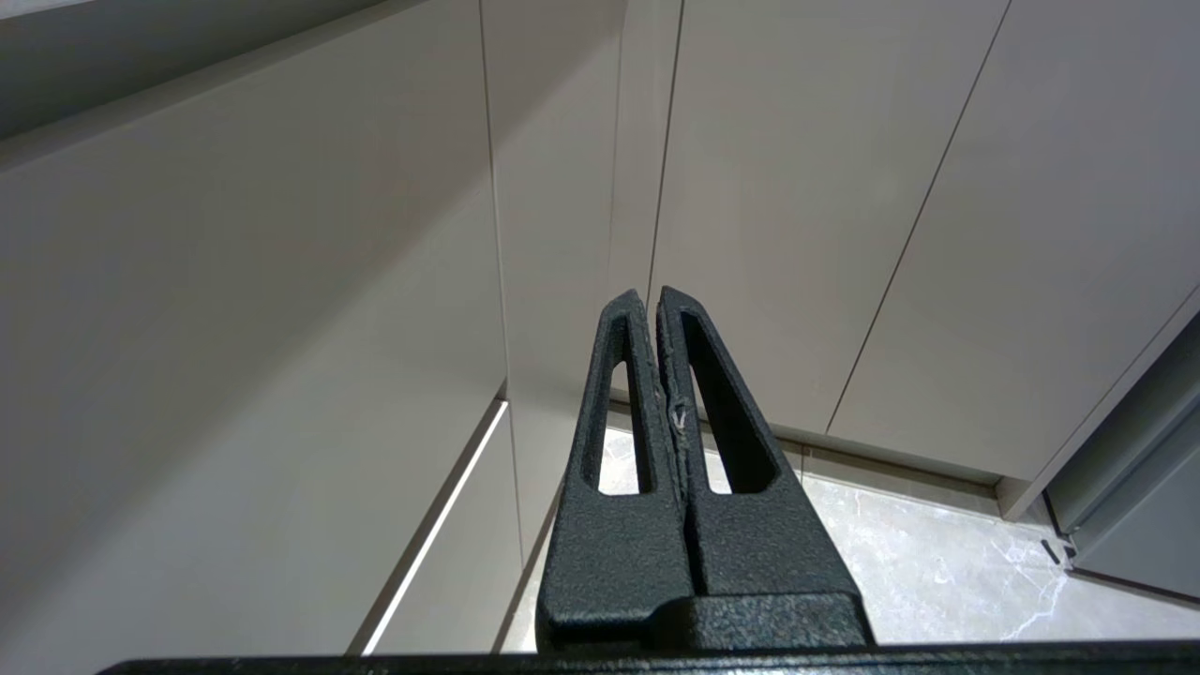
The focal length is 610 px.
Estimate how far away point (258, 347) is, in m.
0.240
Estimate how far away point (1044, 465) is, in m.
0.908
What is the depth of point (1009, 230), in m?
0.709
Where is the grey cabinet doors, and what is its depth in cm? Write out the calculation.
Pixel: (797, 205)
Edges: (671, 119), (914, 222)
Size in pixels = sqrt((914 - 671)^2 + (222 - 119)^2) = 264 px
True size ≈ 32.0 cm
Distance from the camera = focal length * true size / size in pixels = 610 * 32.0 / 264 = 73.9 cm
